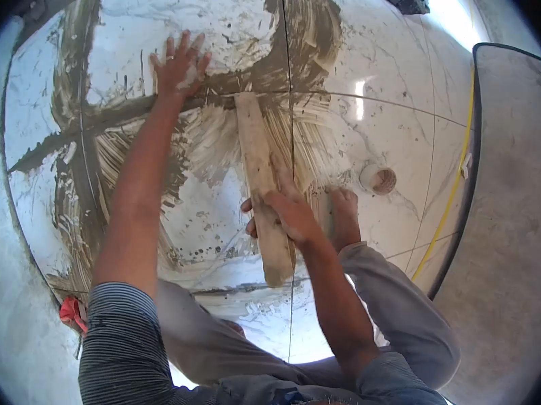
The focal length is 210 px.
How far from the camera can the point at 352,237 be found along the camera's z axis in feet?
1.63

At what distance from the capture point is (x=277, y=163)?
33.2 cm

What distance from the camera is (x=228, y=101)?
0.39m

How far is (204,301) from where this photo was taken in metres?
0.57

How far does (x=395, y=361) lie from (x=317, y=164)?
0.42 m

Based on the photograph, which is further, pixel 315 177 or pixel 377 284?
pixel 315 177

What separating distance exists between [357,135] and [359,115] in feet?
0.17

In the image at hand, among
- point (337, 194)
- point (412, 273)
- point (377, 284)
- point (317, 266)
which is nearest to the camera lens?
point (317, 266)

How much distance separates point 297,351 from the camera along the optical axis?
29.43 inches

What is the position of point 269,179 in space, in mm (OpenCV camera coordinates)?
(-2, -36, 327)

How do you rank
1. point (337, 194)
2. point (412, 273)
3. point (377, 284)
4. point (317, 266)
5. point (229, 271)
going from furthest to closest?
point (412, 273) > point (229, 271) > point (337, 194) > point (377, 284) > point (317, 266)

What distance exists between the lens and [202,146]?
0.41m

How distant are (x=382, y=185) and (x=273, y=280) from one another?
41.2 centimetres

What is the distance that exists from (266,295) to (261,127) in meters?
0.48

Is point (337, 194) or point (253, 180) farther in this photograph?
point (337, 194)

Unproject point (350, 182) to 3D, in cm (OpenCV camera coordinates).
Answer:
(20.3, -5.1, 50.3)

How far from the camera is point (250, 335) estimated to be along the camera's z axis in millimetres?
659

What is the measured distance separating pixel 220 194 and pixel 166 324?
12.58 inches

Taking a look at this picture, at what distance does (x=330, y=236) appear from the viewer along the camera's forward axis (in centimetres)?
53.1

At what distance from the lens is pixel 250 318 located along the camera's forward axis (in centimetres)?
61.3

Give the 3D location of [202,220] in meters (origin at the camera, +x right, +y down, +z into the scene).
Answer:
(-0.160, 0.043, 0.468)

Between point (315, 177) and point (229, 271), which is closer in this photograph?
point (315, 177)

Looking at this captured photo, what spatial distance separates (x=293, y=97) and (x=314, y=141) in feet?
0.35
